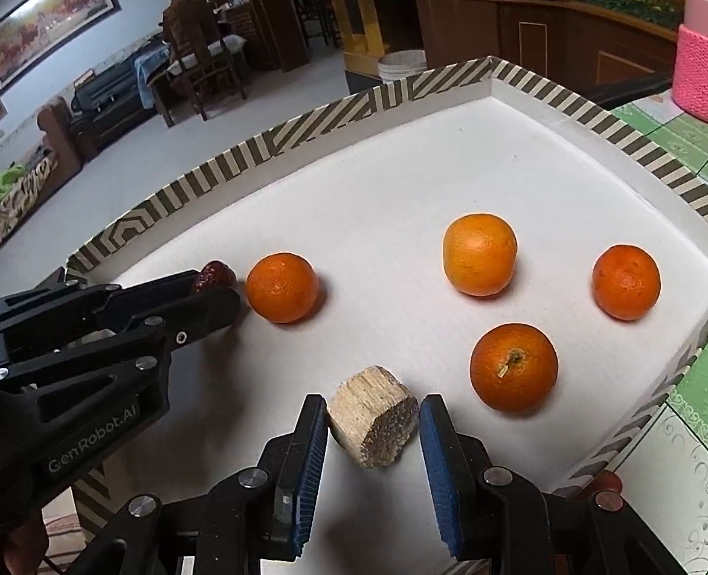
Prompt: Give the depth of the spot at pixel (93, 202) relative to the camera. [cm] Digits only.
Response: 234.3

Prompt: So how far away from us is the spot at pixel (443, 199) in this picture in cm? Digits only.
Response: 19.6

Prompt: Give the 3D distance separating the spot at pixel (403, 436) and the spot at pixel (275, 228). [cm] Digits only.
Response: 13.5

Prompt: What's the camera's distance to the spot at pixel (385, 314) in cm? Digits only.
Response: 16.0

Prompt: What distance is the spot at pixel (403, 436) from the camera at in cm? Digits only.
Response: 11.7

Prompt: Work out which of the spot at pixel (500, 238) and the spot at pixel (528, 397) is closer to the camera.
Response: spot at pixel (528, 397)

